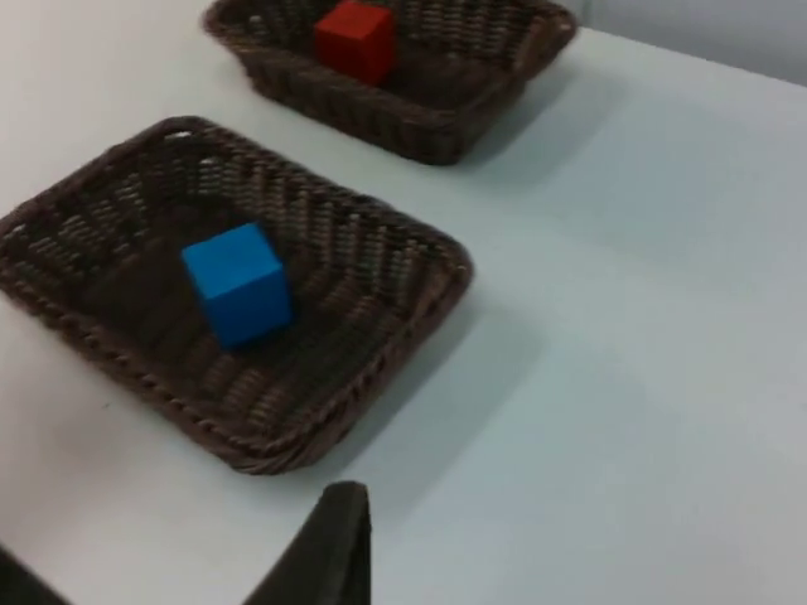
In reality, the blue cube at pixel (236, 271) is 0.052 metres wide.
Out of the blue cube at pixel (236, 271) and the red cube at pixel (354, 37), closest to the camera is the blue cube.
